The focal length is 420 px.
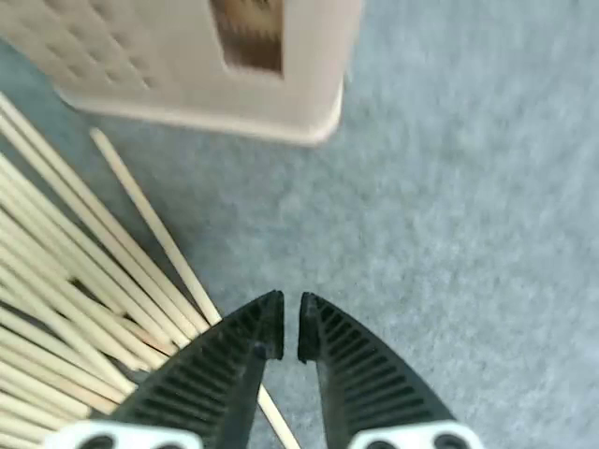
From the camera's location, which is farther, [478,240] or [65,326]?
[478,240]

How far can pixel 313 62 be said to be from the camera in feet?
0.491

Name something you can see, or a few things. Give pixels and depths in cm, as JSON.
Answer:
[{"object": "basket", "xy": [216, 76], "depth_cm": 16.6}, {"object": "cups", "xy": [248, 32], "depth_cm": 14.3}]

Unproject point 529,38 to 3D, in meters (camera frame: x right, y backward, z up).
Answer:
(0.122, -0.237, 0.105)

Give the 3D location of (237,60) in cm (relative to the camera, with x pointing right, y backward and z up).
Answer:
(-2.7, -15.6, 6.1)

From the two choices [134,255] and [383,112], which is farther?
[383,112]

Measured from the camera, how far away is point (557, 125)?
0.229 metres

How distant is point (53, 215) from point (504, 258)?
0.221 meters

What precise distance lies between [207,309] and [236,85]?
100mm

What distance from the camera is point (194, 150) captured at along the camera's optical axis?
212mm

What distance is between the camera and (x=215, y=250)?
8.01 inches

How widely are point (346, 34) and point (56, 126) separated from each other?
0.500 feet

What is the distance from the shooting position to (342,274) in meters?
0.206

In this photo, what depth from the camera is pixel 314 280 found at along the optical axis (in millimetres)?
205

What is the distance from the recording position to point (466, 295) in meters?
0.210

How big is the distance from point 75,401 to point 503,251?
0.696 feet

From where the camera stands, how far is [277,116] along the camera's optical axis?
0.197m
